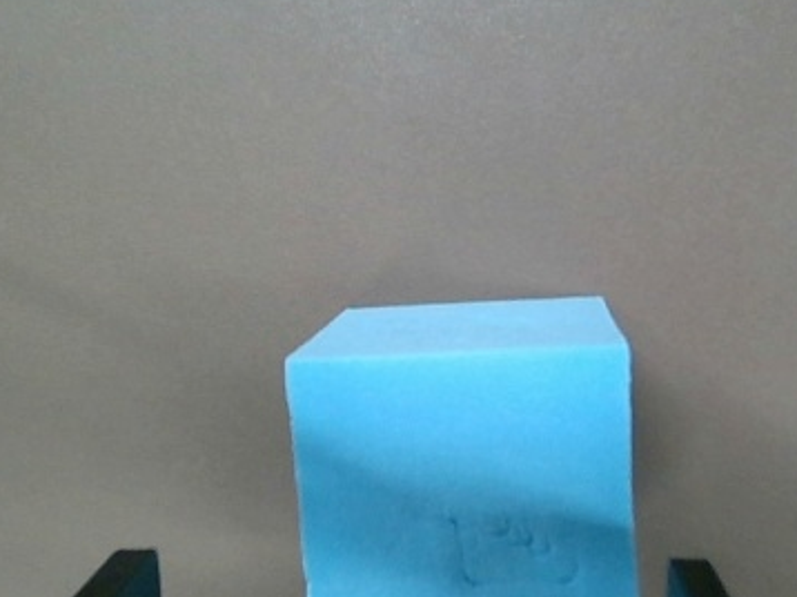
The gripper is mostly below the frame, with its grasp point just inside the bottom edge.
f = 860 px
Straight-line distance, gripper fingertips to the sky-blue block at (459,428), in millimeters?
36
